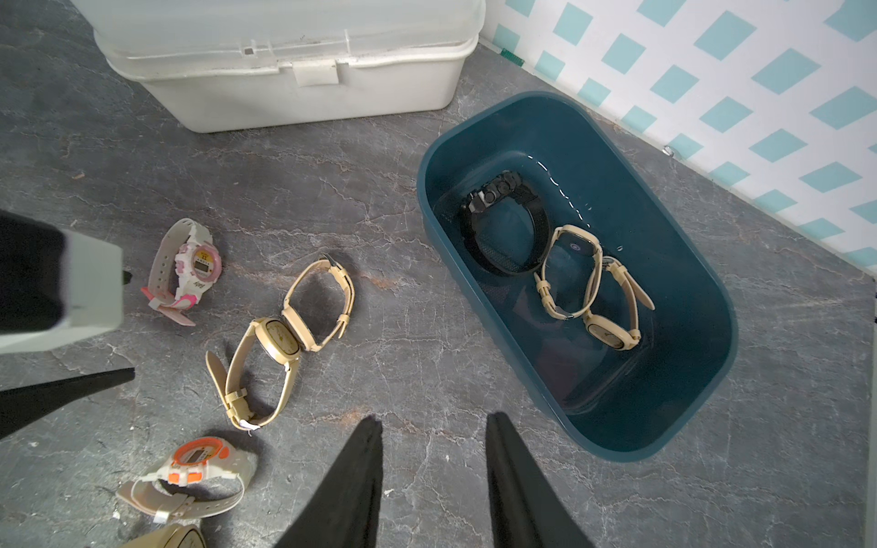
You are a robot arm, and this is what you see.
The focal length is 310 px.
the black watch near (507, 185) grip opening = 7.8cm
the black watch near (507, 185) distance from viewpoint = 24.8cm
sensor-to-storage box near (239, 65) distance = 21.5cm
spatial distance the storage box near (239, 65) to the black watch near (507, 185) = 21.1cm
